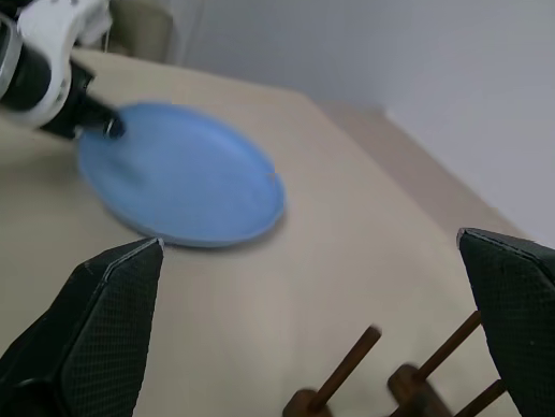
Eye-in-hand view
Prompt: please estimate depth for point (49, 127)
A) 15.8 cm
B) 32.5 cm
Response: B) 32.5 cm

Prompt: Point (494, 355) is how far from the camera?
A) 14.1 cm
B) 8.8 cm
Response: B) 8.8 cm

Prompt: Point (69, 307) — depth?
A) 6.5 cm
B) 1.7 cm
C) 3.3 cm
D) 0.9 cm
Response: A) 6.5 cm

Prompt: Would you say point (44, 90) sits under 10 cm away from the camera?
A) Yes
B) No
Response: B) No

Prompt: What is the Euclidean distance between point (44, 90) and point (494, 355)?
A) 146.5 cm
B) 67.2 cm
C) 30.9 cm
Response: C) 30.9 cm

